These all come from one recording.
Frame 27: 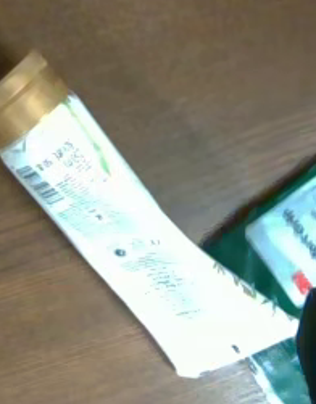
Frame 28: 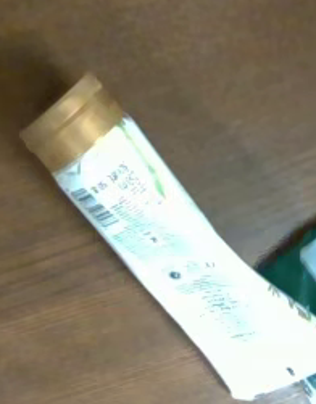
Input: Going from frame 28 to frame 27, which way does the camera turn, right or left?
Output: Right
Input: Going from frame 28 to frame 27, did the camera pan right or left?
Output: Right
